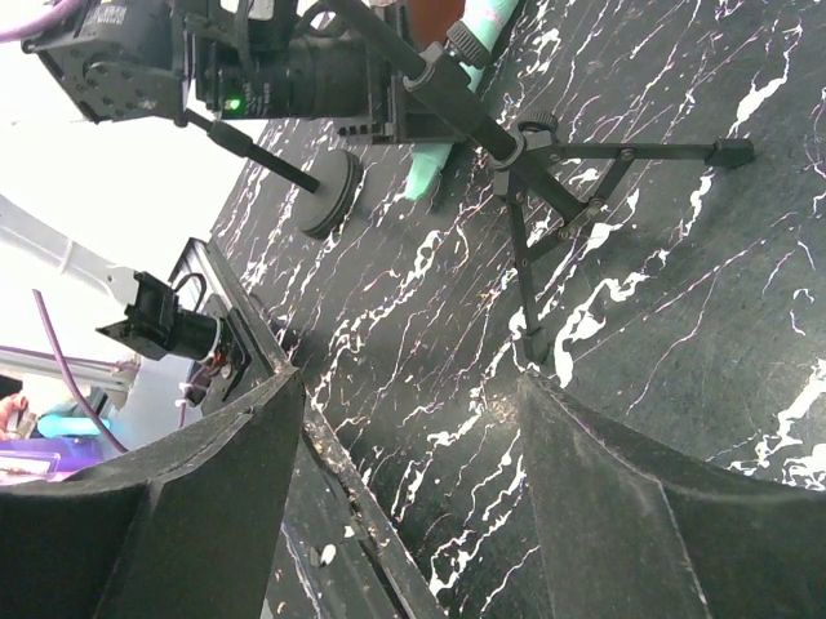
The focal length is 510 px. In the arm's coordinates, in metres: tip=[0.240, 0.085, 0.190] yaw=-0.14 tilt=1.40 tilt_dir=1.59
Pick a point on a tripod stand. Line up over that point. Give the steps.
Tripod stand: pixel (523, 154)
Where the gripper would land: (643, 464)
Gap right in the image ≈ 0.005 m, ignoring height (the point only appears left of the landing spot because of the viewpoint)
Gap up in the image ≈ 0.143 m
Image right, in the arm's axes = (cos(yaw), sin(yaw)) = (cos(-0.14), sin(-0.14)) = (0.990, -0.140)
Image up, in the arm's axes = (-sin(yaw), cos(yaw)) = (0.140, 0.990)
Move = gap right × image right + gap up × image up = 0.005 × (0.990, -0.140) + 0.143 × (0.140, 0.990) = (0.025, 0.141) m
Goal = tip + move = (0.240, 0.085) + (0.025, 0.141) = (0.265, 0.226) m
Length of the move = √(0.025² + 0.141²) = 0.143 m
Already lined up (within 0.02 m)? 0.143 ≥ 0.02, so no
